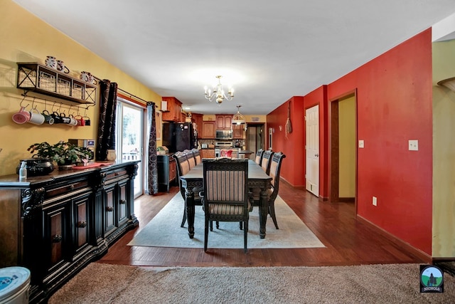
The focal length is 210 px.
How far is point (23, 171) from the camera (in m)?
1.55
